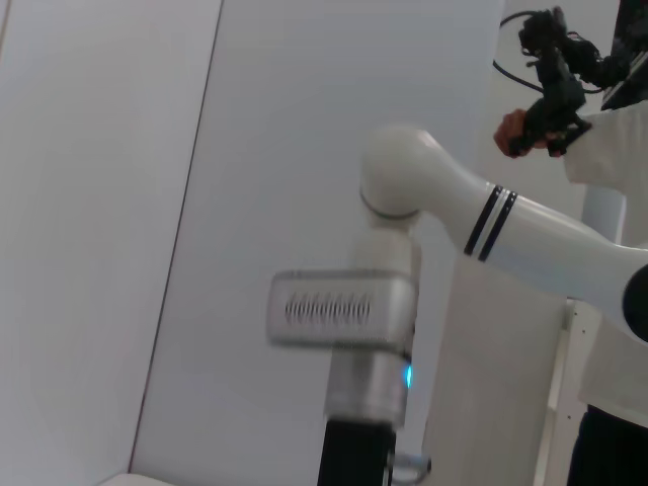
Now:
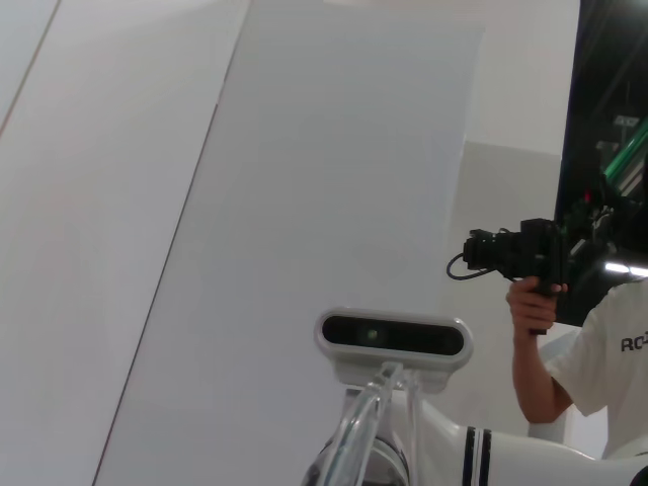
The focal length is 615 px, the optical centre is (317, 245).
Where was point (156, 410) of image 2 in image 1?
[208, 261]
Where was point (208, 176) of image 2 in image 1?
[234, 21]
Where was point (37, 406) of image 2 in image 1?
[97, 264]
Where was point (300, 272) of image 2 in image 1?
[336, 121]
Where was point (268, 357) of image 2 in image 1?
[310, 208]
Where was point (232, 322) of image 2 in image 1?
[272, 175]
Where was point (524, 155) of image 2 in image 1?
out of view
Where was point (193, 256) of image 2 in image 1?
[228, 110]
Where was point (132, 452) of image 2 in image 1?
[190, 298]
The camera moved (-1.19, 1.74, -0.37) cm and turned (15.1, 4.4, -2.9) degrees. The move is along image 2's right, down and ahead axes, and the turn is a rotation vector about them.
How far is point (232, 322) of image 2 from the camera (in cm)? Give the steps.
Match in image 1: (272, 175)
Lens distortion: small
Without the rotation = (272, 175) rotated by (-15.1, -4.4, 2.9) degrees = (223, 335)
Parallax in y = 335 - 322 = 13 px
Pixels from centre = 335 - 245 = 90 px
Depth = (focal length · move down - pixels from centre · move ahead) / parallax = (615 · 1.74 - 90 · (-0.37)) / 13 = (1070.1 - (-33.3)) / 13 = 1103.4 / 13 = 84.9 cm
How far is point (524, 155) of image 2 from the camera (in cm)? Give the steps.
Match in image 1: out of view, so can't triangulate
Depth ≈ 189.4 cm
